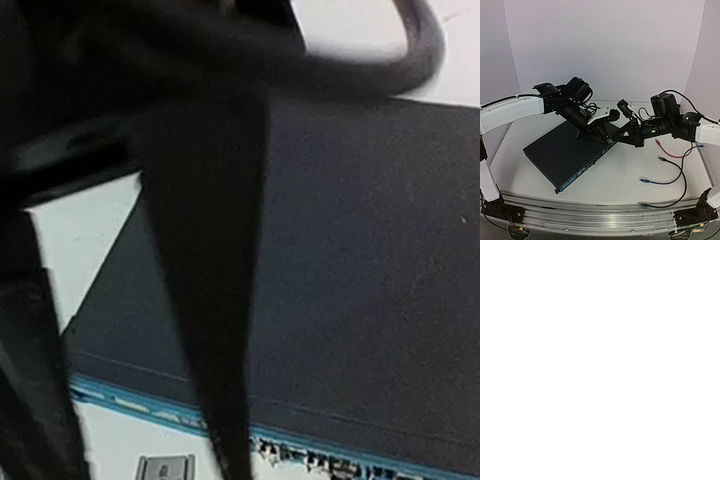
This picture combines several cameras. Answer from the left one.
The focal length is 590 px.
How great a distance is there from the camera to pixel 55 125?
0.271ft

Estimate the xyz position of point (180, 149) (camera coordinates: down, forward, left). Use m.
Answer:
(-0.013, 0.084, 0.008)

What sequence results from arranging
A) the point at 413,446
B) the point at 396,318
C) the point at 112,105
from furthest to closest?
the point at 396,318
the point at 413,446
the point at 112,105

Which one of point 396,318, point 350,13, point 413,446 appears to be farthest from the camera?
point 350,13

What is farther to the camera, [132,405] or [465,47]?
[465,47]

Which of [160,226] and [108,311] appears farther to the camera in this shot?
[108,311]

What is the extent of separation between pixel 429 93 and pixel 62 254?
0.366 m

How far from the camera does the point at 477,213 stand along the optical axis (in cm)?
37.7

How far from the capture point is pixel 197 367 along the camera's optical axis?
96 mm

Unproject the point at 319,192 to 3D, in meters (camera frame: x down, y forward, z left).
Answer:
(-0.033, 0.415, -0.057)

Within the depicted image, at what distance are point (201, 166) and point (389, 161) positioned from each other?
35.8 centimetres

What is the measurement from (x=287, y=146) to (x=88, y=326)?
203 mm

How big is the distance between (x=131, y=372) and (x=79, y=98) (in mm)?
290

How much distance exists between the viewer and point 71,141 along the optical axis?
0.087 meters

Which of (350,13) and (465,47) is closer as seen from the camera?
(465,47)

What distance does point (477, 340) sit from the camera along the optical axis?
12.66 inches

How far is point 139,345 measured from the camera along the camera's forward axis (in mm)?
361

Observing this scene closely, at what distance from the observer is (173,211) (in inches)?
3.44

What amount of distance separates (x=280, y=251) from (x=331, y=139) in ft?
0.366

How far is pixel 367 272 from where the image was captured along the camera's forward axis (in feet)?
1.199

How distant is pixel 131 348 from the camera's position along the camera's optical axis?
36.1 cm

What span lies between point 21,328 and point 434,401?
9.73 inches

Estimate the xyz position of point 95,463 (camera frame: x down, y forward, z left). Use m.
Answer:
(0.149, 0.362, 0.093)
